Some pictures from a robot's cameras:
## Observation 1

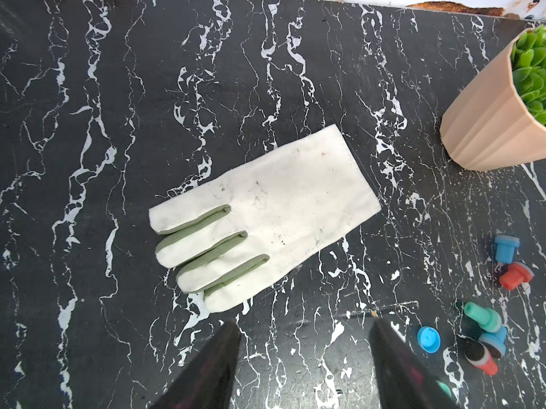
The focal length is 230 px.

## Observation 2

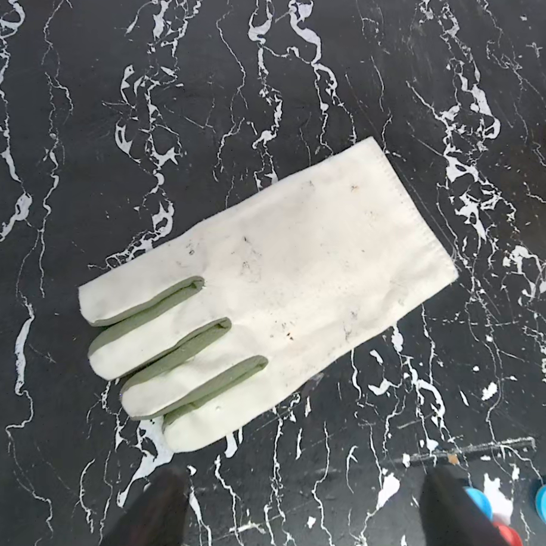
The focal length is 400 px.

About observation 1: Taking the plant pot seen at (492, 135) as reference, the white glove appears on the left side in the photo.
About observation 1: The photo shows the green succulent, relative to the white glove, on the right.
